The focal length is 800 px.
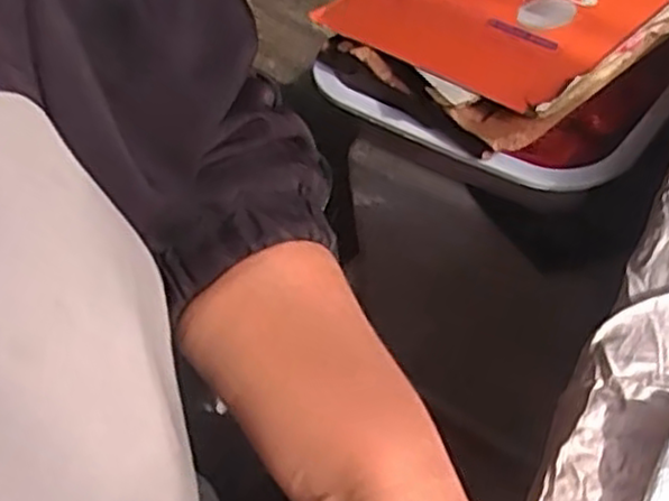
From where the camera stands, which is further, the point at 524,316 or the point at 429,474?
the point at 524,316

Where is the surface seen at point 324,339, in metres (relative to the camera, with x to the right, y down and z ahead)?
(-0.002, 0.031, 0.284)

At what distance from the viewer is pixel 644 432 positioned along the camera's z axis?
0.343 meters

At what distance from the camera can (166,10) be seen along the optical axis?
0.887 feet

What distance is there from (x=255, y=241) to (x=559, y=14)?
0.405 meters

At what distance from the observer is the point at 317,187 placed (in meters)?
0.343

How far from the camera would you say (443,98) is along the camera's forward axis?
22.51 inches

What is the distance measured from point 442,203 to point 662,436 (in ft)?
1.216

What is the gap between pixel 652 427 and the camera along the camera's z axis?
0.343 m

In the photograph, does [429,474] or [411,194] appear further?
[411,194]

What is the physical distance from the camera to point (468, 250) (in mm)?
672

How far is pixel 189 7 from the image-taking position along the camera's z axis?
27.7 cm

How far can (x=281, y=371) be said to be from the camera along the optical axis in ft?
0.913

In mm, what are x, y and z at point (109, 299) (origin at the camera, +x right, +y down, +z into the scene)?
(-56, 12, 218)

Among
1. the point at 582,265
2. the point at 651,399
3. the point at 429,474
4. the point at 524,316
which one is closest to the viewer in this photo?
the point at 429,474

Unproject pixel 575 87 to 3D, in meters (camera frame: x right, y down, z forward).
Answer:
(0.170, -0.116, 0.541)

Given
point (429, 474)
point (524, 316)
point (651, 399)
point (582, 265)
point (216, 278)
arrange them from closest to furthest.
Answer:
1. point (429, 474)
2. point (216, 278)
3. point (651, 399)
4. point (582, 265)
5. point (524, 316)

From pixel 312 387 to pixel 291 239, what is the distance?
0.224ft

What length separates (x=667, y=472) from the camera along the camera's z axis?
0.315 meters

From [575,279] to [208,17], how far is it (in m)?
0.413

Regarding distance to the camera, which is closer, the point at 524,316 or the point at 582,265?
the point at 582,265

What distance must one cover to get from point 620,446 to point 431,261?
38.5 centimetres

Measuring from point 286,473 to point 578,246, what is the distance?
15.51 inches
